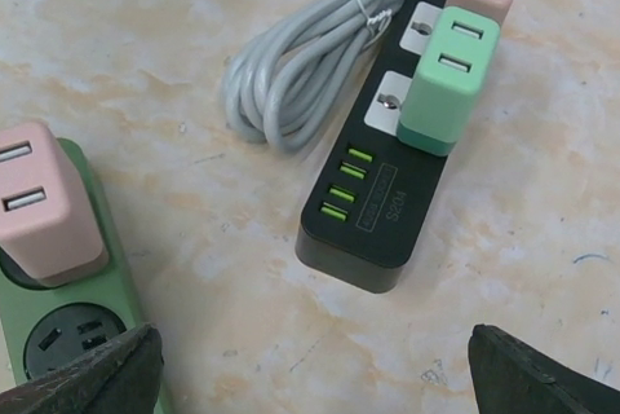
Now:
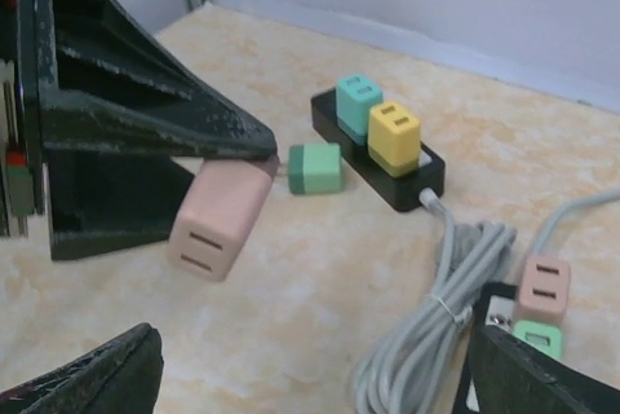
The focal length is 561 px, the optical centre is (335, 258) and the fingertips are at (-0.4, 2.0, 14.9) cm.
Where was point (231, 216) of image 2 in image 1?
out of view
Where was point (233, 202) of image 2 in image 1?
out of view
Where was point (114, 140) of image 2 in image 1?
out of view
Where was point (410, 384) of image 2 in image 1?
[295, 91]
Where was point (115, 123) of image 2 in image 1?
out of view
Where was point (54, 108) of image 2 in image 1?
out of view
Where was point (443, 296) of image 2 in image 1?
out of view
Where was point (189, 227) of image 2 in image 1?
out of view
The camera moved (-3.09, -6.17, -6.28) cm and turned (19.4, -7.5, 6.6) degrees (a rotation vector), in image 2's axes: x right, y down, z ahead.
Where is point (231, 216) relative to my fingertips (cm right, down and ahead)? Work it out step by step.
Same point in image 1: out of view, so can't triangulate
Depth by eye ≈ 19.6 cm
Right of the camera = (x - centre x) * depth / focal length = (231 - 335) * 19.6 / 561 = -3.6 cm
Down from the camera = (y - centre y) * depth / focal length = (216 - 258) * 19.6 / 561 = -1.5 cm
Offset = (right, down, depth) - fingertips = (-3.6, -1.5, 19.6) - (-0.4, 2.0, 14.9) = (-3.2, -3.5, 4.7) cm
Between the fingers? no
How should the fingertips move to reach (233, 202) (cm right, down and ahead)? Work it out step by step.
Same point in image 1: out of view, so can't triangulate
Depth by eye ≈ 19.8 cm
Right of the camera = (x - centre x) * depth / focal length = (233 - 335) * 19.8 / 561 = -3.6 cm
Down from the camera = (y - centre y) * depth / focal length = (202 - 258) * 19.8 / 561 = -2.0 cm
Offset = (right, down, depth) - fingertips = (-3.6, -2.0, 19.8) - (-0.4, 2.0, 14.9) = (-3.2, -4.0, 4.9) cm
Between the fingers? no
